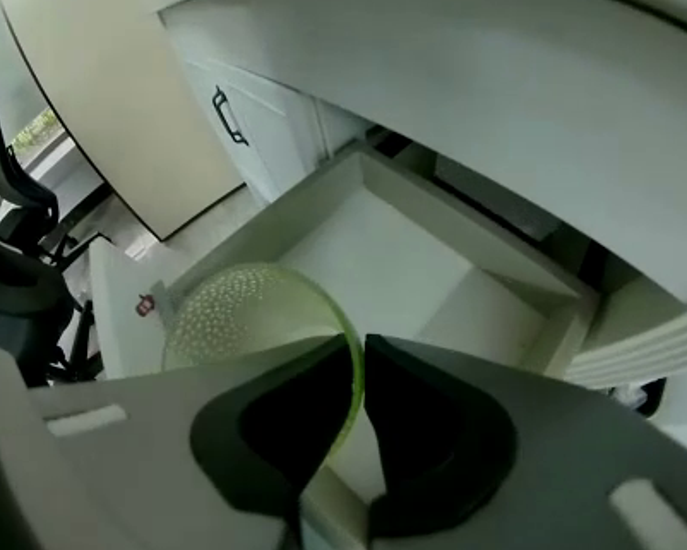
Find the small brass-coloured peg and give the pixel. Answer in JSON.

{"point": null}

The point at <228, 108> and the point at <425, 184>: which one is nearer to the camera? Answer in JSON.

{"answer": "point at <425, 184>"}

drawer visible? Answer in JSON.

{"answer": true}

